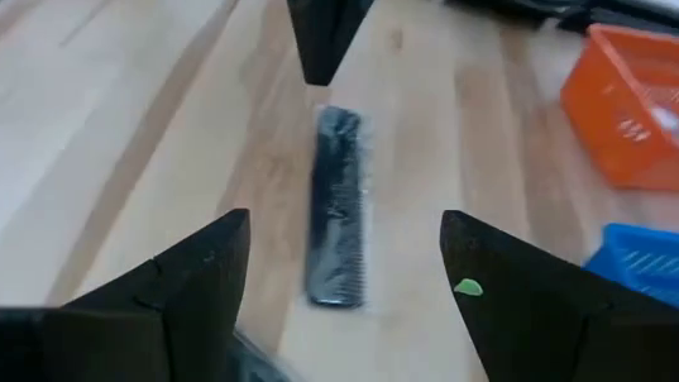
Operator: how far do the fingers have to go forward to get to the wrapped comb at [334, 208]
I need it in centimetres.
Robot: Approx. 10.6 cm
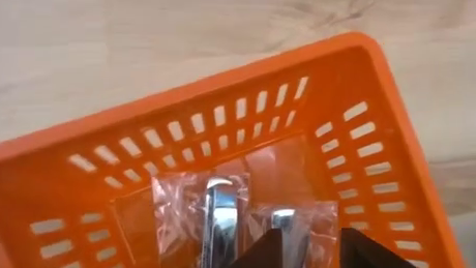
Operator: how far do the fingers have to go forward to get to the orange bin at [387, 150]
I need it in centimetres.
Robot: Approx. 1.2 cm
